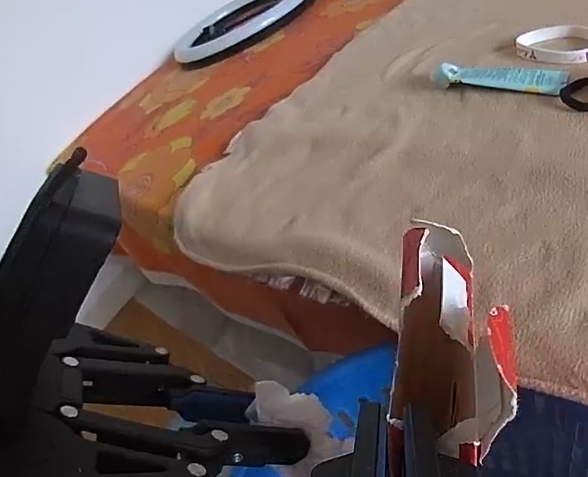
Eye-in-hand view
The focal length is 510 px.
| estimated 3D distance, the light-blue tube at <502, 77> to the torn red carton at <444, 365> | 11.6 inches |
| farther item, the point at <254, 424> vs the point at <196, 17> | the point at <196, 17> |
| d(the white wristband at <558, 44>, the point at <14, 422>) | 17.4 inches |
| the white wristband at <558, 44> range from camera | 14.4 inches |
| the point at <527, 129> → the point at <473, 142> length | 1.5 inches |
